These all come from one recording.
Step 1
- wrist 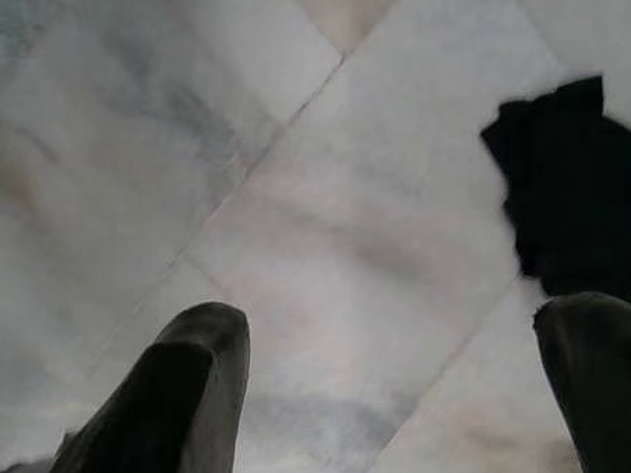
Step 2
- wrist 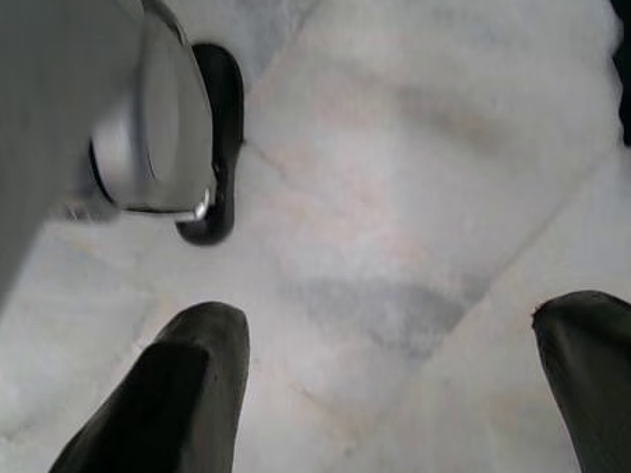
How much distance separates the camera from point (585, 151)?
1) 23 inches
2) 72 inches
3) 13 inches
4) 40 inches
1
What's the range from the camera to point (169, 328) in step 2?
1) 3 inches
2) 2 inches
1
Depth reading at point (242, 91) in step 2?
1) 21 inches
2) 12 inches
1
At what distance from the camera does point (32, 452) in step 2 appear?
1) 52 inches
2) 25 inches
2
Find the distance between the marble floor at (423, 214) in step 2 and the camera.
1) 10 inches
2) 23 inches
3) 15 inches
2
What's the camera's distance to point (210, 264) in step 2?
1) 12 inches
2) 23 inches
2
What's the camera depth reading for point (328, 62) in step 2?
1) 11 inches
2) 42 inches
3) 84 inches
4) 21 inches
4
